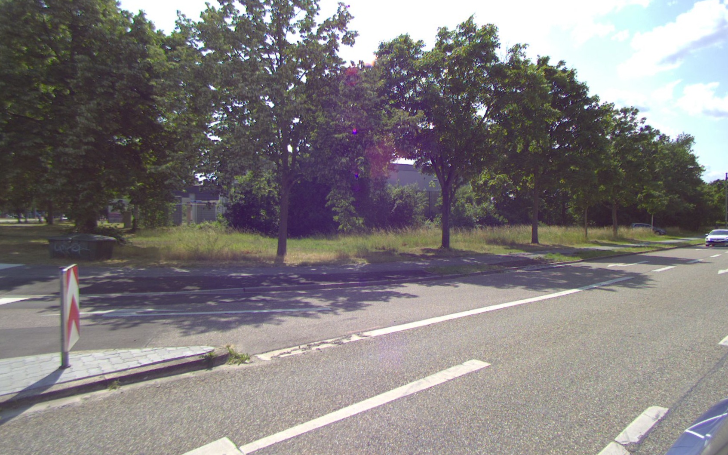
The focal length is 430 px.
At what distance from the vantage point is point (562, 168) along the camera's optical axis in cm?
2758

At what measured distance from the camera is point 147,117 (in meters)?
18.6

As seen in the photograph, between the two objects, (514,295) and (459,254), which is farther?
(459,254)

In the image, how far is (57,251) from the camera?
13376mm

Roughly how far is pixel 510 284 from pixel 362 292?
4.24 meters

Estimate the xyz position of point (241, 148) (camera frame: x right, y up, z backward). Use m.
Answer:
(-3.68, 2.28, -12.66)

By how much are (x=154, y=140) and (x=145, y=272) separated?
29.4ft

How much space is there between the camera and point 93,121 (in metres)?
15.3

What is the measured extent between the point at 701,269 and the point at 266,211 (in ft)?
91.9

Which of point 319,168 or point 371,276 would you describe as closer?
point 371,276

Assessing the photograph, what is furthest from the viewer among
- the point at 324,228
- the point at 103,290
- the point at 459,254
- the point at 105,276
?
the point at 324,228

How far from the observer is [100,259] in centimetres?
1347

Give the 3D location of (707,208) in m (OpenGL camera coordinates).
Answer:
(59.11, 3.14, -74.53)

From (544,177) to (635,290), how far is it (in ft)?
56.2

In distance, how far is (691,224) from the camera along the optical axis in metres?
74.4

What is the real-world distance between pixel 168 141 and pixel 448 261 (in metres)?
12.7

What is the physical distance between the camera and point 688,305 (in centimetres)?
866

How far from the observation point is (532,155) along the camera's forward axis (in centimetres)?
2666

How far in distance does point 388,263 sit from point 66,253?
10615 millimetres

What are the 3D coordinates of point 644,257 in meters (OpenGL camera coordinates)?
(14.32, -1.49, -22.09)

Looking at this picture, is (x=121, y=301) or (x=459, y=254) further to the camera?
(x=459, y=254)

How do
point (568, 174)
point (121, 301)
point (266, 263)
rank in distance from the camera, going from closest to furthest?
point (121, 301) → point (266, 263) → point (568, 174)

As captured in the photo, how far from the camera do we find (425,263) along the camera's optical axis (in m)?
16.4
